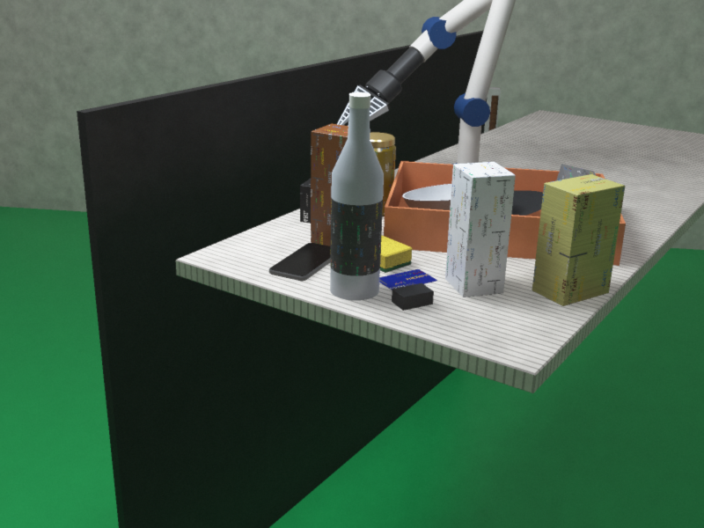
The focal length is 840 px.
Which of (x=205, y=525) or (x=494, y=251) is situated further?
(x=205, y=525)

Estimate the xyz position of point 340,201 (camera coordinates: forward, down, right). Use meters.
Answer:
(1.212, -0.091, -0.017)

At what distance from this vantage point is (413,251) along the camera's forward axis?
1455mm

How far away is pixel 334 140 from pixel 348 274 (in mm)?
263

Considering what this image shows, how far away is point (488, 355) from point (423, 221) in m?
0.382

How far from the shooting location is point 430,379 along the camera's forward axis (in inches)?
111.39

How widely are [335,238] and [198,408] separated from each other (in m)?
0.756

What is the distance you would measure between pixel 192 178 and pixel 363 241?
551mm

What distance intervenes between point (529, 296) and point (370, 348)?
46.10 inches

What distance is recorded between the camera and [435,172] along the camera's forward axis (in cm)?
170.6

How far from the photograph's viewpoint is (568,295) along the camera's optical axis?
4.125 feet

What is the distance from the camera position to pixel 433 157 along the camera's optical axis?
203.7cm

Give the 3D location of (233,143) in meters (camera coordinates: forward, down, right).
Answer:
(1.725, -0.248, -0.243)

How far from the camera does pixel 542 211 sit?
1258mm

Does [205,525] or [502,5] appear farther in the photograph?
[205,525]

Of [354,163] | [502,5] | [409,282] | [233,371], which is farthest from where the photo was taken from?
[233,371]

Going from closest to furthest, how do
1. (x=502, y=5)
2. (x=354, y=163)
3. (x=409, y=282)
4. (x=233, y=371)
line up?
(x=354, y=163) < (x=409, y=282) < (x=502, y=5) < (x=233, y=371)

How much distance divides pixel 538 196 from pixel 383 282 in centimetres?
43.1

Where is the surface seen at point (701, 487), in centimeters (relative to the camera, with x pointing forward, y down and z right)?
(239.0, 63.6, 99.3)

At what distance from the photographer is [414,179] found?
1.718 metres

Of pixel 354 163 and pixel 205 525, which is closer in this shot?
pixel 354 163

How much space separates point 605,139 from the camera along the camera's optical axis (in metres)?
2.247

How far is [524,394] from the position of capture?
283.9cm
